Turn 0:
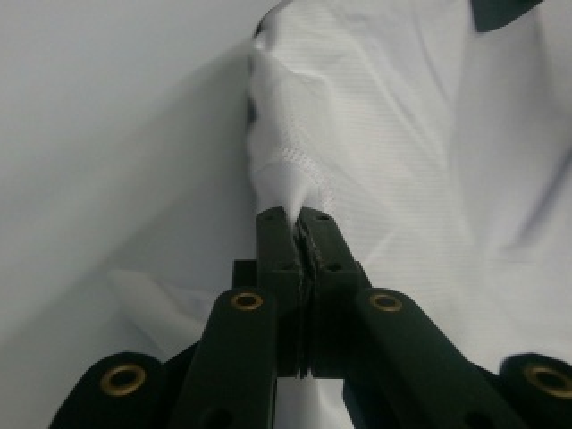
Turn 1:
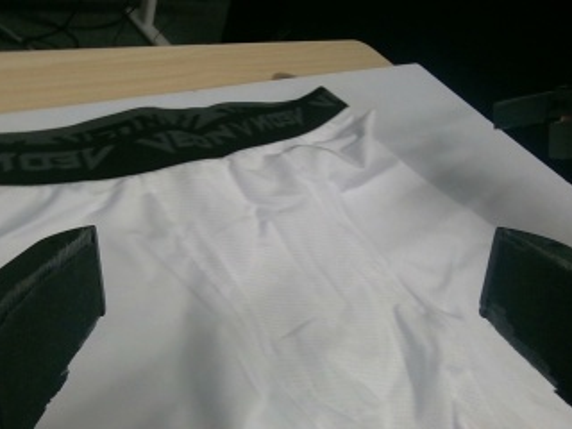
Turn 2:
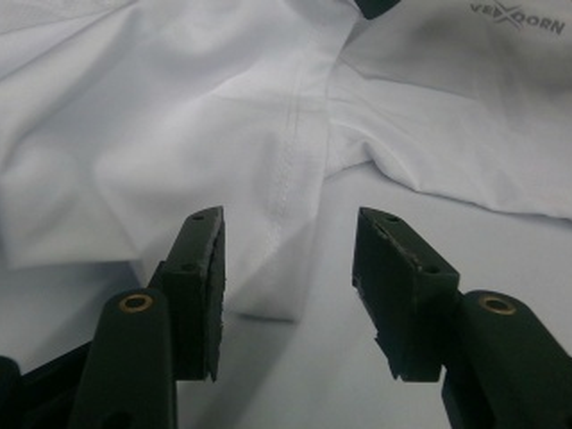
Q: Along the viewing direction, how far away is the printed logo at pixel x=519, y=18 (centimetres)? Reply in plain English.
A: The printed logo at pixel x=519, y=18 appears at a camera distance of 27.0 cm.
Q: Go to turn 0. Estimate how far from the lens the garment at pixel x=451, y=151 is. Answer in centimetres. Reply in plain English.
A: By my estimate, the garment at pixel x=451, y=151 is 25.9 cm from the camera.
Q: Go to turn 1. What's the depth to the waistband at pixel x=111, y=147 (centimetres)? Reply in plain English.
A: Relative to the camera, the waistband at pixel x=111, y=147 sits at a depth of 23.9 cm.
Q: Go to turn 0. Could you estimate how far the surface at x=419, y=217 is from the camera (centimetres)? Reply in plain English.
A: The estimated depth of the surface at x=419, y=217 from the camera is 22.8 cm.
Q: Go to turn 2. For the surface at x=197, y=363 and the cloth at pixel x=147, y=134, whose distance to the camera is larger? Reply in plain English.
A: When the surface at x=197, y=363 and the cloth at pixel x=147, y=134 are compared by camera distance, the farther is the cloth at pixel x=147, y=134.
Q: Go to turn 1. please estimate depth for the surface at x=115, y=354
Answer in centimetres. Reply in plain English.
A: The surface at x=115, y=354 is at a depth of 16.6 cm.
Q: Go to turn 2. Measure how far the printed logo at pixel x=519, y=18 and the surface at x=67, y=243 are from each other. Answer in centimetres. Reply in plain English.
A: The vector from the printed logo at pixel x=519, y=18 to the surface at x=67, y=243 has a length of 30.9 cm.
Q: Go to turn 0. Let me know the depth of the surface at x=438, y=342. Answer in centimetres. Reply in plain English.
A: Seen from the camera, the surface at x=438, y=342 lies at a depth of 6.2 cm.
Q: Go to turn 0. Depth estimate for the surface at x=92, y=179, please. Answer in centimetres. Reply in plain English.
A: The depth of the surface at x=92, y=179 is 17.2 cm.
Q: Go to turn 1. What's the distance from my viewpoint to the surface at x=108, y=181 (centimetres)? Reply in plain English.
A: From where the picture was taken, the surface at x=108, y=181 is about 22.2 cm away.
